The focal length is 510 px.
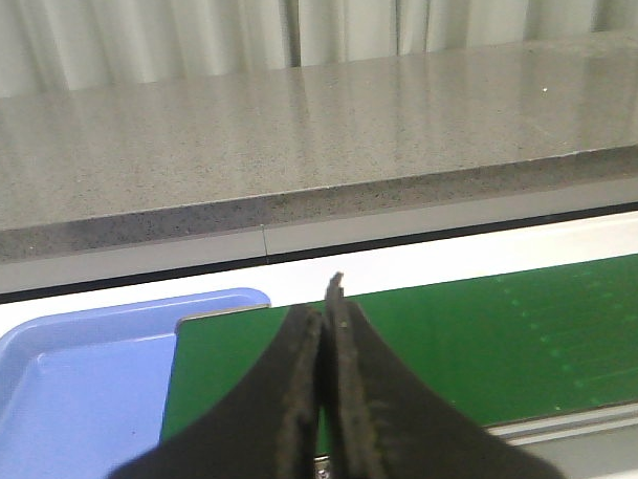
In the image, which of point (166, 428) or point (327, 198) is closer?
point (166, 428)

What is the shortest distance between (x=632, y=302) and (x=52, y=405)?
0.49 m

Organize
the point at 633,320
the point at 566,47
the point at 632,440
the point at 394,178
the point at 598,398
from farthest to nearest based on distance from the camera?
1. the point at 566,47
2. the point at 394,178
3. the point at 633,320
4. the point at 632,440
5. the point at 598,398

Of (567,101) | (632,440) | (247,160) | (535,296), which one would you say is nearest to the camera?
(632,440)

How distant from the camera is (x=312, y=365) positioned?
94 millimetres

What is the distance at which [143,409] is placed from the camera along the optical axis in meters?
0.45

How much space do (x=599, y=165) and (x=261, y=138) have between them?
44.3 cm

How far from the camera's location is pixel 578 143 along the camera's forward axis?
0.62 metres

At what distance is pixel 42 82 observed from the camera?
42.89 inches

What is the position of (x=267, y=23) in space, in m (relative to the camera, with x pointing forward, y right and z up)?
(1.073, -0.108, 0.456)

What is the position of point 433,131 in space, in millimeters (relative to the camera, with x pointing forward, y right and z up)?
(703, 158, 149)

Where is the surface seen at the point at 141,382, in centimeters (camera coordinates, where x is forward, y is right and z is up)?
(47.3, -15.9, -12.8)

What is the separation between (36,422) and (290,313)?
424 mm

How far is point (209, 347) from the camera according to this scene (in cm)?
41.0

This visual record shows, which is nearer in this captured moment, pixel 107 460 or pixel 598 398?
pixel 598 398

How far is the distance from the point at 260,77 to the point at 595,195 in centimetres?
71.1

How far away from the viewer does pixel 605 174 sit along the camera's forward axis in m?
0.62

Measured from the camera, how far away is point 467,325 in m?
0.40

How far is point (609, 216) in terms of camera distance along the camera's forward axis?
648 millimetres

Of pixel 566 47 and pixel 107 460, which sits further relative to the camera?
pixel 566 47

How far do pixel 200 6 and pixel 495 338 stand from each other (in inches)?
36.37

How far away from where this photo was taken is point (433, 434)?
69 mm

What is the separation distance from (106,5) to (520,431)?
1.07 meters
